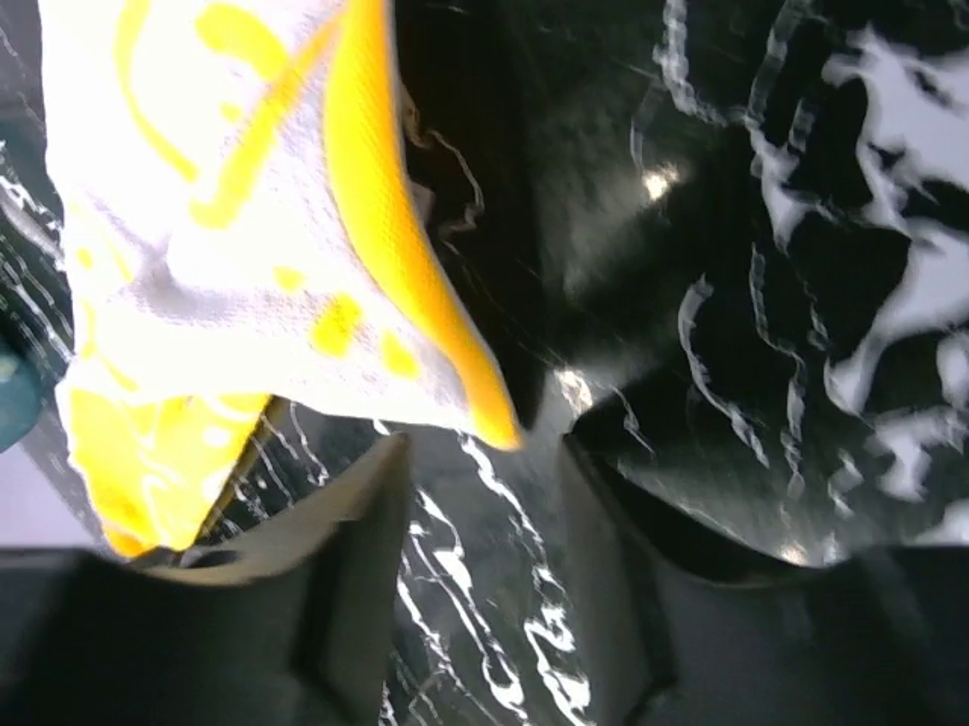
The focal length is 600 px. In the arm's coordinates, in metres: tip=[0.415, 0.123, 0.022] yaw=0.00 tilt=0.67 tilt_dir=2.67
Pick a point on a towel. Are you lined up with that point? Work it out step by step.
Towel: at (250, 260)
Where the gripper would land if lowered vertically: (488, 441)
Gap right in the image: about -0.068 m
Gap up in the image: about 0.037 m
Image right, in the arm's axes = (cos(yaw), sin(yaw)) = (cos(0.00), sin(0.00)) = (1.000, 0.000)
Image up, in the arm's axes = (-sin(yaw), cos(yaw)) = (0.000, 1.000)
Move = gap right * image right + gap up * image up = -0.068 * (1.000, 0.000) + 0.037 * (0.000, 1.000) = (-0.068, 0.037) m
Target = tip + move = (0.415, 0.123) + (-0.068, 0.037) = (0.347, 0.160) m
Length of the move = sqrt((-0.068)^2 + 0.037^2) = 0.077 m
Lined up (within 0.02 m)? 0.077 >= 0.02, so no
